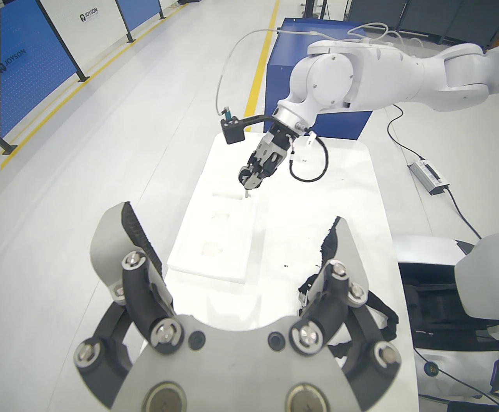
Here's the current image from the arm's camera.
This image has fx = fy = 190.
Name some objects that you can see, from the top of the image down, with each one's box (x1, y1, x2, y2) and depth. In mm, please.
1. blue partition panel: [265, 18, 372, 140]; 702 mm
2. silver power adapter: [409, 160, 449, 195]; 1232 mm
3. white foam tray: [167, 182, 256, 283]; 506 mm

